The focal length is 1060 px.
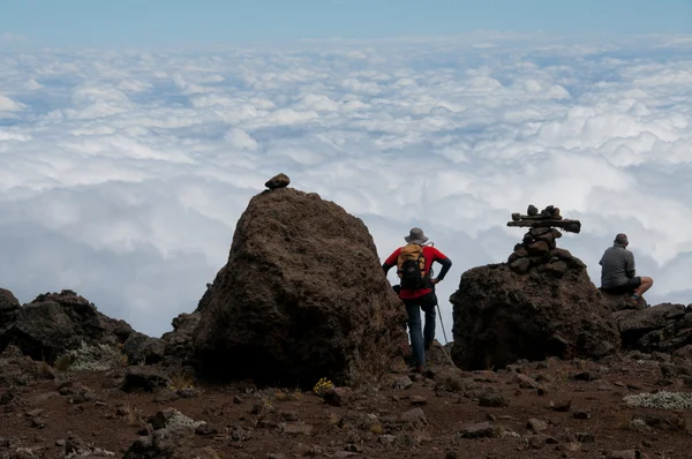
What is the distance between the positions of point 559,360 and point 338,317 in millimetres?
6306

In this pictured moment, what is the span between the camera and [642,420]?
39.2 ft

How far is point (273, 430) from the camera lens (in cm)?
1191

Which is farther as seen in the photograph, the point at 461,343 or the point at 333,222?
the point at 461,343

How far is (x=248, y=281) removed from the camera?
14.1 metres

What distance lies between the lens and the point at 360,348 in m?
14.7

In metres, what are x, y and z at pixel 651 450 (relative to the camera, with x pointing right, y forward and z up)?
(3.16, 11.01, -2.29)

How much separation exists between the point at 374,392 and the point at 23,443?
14.7ft

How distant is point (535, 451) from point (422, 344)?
639 centimetres

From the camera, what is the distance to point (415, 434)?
11.5 metres

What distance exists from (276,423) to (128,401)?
2.49 metres

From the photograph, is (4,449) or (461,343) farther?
(461,343)

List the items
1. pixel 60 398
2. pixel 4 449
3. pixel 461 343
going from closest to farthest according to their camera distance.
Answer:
1. pixel 4 449
2. pixel 60 398
3. pixel 461 343

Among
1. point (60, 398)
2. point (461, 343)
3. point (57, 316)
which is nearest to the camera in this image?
point (60, 398)

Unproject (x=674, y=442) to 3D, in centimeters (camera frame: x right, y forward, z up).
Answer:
(350, 1131, -227)

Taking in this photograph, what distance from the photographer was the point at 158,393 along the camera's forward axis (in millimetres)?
13750

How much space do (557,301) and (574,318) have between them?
1.48 feet

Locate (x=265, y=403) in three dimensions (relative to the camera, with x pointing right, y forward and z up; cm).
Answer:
(-99, 1312, -215)

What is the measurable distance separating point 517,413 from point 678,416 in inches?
72.9

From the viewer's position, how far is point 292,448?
11031 millimetres

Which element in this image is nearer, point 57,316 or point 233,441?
point 233,441

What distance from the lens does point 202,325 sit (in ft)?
49.3

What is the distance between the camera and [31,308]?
18141 mm
